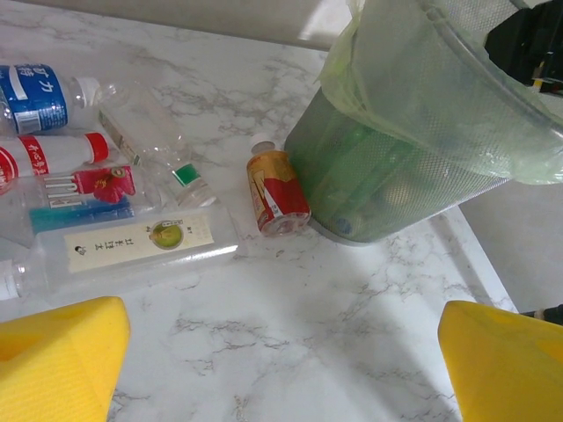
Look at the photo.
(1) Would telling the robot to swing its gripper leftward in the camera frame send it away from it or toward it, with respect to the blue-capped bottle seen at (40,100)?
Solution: Toward it
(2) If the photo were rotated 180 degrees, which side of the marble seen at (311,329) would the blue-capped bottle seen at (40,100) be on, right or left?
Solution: Right
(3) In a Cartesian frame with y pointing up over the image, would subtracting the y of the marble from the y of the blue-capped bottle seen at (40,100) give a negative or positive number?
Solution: Positive
